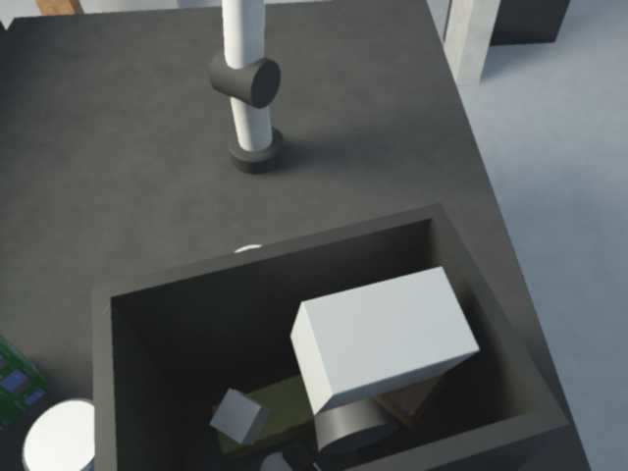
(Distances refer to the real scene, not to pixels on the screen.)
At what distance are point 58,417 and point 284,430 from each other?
8.24 inches

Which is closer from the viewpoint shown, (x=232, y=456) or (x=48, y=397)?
(x=232, y=456)

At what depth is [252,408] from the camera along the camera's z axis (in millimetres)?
481

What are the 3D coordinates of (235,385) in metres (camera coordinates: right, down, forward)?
(-0.090, 0.170, 0.578)

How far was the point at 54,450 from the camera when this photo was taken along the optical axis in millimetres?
436

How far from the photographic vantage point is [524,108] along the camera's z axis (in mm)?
1994

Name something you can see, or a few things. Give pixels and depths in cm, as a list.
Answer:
- cube (240,417): 48.0 cm
- box (380,339): 35.4 cm

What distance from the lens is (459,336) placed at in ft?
1.190

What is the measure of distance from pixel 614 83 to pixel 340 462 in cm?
213.1

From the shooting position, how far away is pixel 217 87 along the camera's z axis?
0.695 m

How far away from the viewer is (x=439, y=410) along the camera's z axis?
0.550 metres

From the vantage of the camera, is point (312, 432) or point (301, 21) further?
point (301, 21)

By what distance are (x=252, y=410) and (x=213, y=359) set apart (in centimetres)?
7.5

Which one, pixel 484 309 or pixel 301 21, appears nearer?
pixel 484 309

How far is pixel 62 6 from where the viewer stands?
71.84 inches

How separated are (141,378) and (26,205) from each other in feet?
1.522

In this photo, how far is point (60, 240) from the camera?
0.720 metres

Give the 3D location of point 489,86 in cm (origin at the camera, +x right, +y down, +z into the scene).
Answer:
(71.7, -60.9, 208.5)
